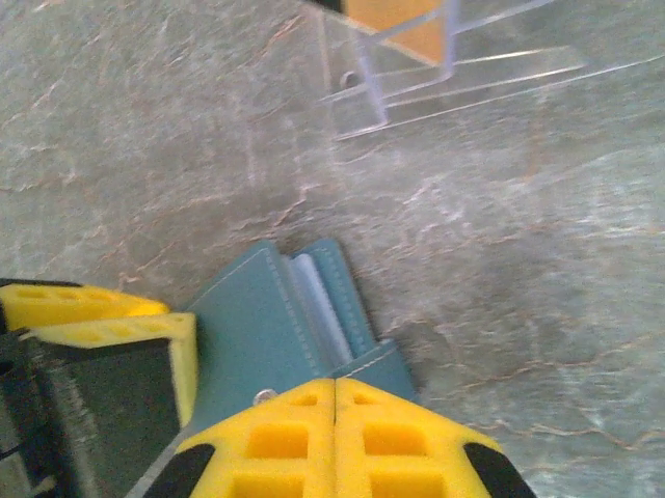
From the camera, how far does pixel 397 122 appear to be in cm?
13.9

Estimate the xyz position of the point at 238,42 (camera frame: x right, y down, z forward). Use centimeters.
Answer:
(-4.1, -8.4, 16.7)

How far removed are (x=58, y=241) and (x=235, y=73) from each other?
0.434 feet

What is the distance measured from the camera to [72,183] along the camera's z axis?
0.682ft

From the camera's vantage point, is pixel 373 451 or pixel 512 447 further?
pixel 512 447

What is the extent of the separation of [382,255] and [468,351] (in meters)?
0.04

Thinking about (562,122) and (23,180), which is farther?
(23,180)

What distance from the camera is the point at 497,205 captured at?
12.6 cm

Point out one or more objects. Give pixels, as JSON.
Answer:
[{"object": "clear rack", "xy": [457, 78]}]

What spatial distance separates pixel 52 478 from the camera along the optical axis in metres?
0.11

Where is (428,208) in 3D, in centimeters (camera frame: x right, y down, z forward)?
(3.0, -1.2, 13.4)

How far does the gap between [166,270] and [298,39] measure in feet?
0.37

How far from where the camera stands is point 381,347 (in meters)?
0.14

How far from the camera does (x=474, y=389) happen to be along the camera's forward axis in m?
0.13

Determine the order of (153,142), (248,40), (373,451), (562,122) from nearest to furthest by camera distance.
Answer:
(373,451)
(562,122)
(248,40)
(153,142)

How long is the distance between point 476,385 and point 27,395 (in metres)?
0.13

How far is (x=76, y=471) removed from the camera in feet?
0.36

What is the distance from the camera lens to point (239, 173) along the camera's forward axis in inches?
6.51
